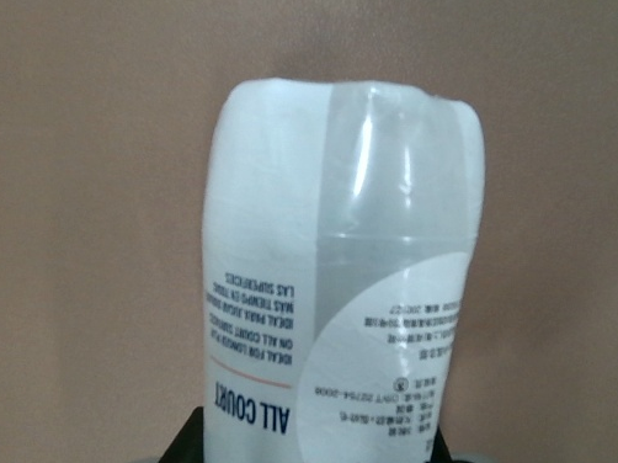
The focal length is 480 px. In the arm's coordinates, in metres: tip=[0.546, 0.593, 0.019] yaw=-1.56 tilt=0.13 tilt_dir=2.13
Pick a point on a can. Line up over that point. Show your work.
Can: at (341, 322)
Going straight down, the gripper lands at: (319, 399)
Gap right in the picture ≈ 0.017 m
Gap up in the picture ≈ 0.055 m
Picture right, in the arm's axes = (cos(yaw), sin(yaw)) = (cos(-1.56), sin(-1.56)) = (0.011, -1.000)
Picture up, in the arm's axes = (-sin(yaw), cos(yaw)) = (1.000, 0.011)
Move = gap right × picture right + gap up × picture up = 0.017 × (0.011, -1.000) + 0.055 × (1.000, 0.011) = (0.055, -0.016) m
New position = tip + move = (0.546, 0.593) + (0.055, -0.016) = (0.601, 0.577) m
Length of the move = √(0.055² + (-0.016)²) = 0.057 m
Lined up before the move (within 0.02 m)? 0.057 ≥ 0.02, so no
